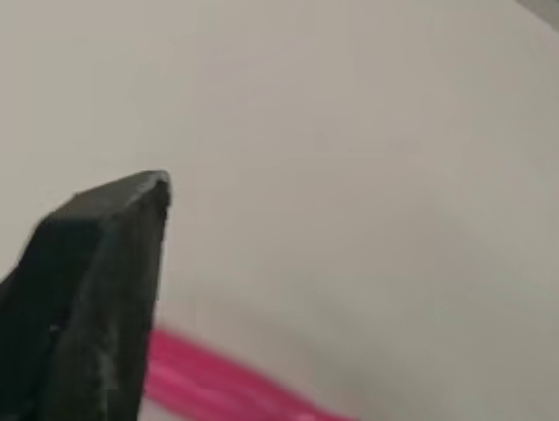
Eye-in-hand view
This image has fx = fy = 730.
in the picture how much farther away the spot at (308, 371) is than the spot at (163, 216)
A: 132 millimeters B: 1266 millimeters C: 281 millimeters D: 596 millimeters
A: 132 millimeters
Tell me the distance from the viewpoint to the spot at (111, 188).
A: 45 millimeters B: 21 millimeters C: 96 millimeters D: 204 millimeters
C: 96 millimeters
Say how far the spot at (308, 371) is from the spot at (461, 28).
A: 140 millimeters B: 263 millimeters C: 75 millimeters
A: 140 millimeters
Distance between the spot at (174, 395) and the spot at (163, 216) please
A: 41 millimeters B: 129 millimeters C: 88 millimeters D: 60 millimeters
B: 129 millimeters
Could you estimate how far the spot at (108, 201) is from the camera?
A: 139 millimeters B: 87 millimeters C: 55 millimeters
B: 87 millimeters
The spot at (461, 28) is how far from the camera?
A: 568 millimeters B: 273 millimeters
B: 273 millimeters
